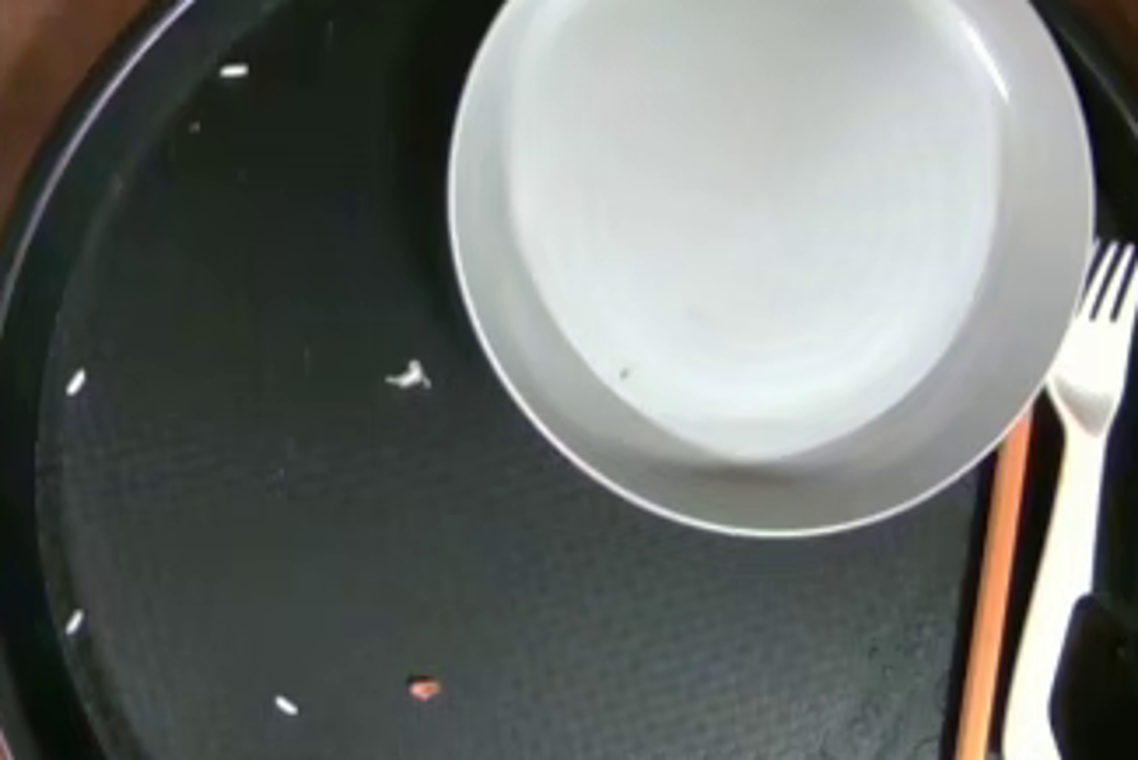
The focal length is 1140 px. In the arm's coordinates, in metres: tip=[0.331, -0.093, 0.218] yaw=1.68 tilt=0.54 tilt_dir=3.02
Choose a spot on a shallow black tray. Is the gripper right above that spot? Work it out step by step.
Shallow black tray: pixel (313, 534)
Where the gripper would land: (399, 437)
Gap right in the picture: about -0.023 m
Gap up in the picture: about -0.027 m
Picture right, in the arm's axes = (cos(yaw), sin(yaw)) = (cos(1.68), sin(1.68)) = (-0.109, 0.994)
Picture up, in the arm's axes = (-sin(yaw), cos(yaw)) = (-0.994, -0.109)
Move = gap right * picture right + gap up * picture up = -0.023 * (-0.109, 0.994) + (-0.027) * (-0.994, -0.109) = (0.029, -0.020) m
New position = tip + move = (0.331, -0.093) + (0.029, -0.020) = (0.360, -0.113) m
Length of the move = sqrt(0.029^2 + (-0.020)^2) = 0.035 m
Lined up (within 0.02 m)? 0.035 >= 0.02, so no
